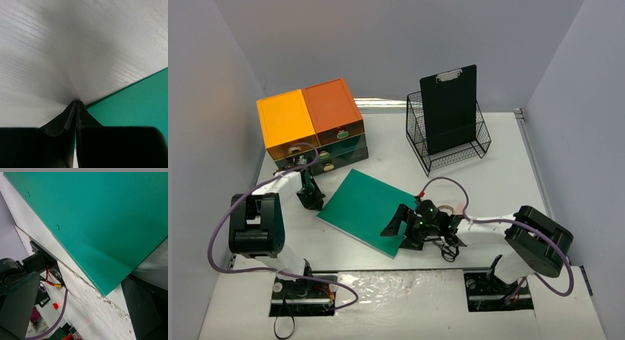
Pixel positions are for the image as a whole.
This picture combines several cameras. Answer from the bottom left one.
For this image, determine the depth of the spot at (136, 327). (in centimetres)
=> 10.9 centimetres or so.
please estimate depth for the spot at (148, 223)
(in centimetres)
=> Somewhere near 10.0 centimetres.
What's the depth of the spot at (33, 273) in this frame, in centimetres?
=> The spot at (33, 273) sits about 13.5 centimetres away.
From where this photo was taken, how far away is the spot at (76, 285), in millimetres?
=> Roughly 312 millimetres from the viewpoint.
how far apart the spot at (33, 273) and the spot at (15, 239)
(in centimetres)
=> Approximately 56.8 centimetres.
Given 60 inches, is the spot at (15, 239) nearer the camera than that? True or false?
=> True
